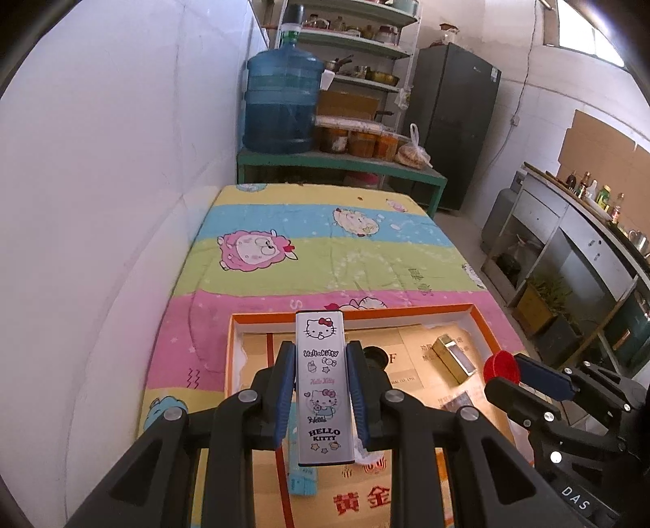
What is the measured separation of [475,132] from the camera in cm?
145.9

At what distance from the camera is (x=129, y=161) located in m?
0.164

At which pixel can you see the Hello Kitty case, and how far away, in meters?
(323,385), 0.109 meters

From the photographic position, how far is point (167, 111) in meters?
0.210

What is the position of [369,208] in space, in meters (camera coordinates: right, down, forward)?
(0.106, -0.168, 0.532)

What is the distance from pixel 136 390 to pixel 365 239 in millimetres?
402

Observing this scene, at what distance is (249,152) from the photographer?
2.478ft

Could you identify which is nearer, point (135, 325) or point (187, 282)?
point (135, 325)

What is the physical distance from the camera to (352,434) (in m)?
0.096

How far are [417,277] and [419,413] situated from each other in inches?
12.87

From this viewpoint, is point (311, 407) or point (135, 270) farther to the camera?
point (135, 270)

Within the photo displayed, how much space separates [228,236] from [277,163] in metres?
0.501

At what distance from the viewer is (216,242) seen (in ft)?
1.214

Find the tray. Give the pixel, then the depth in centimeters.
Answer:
(479, 322), 27.5 centimeters

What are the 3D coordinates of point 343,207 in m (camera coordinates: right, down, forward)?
(0.046, -0.160, 0.510)

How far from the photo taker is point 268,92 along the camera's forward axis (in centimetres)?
62.8

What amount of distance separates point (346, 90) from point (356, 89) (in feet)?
0.275

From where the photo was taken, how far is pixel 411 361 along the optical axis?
0.825ft

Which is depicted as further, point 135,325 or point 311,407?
point 135,325
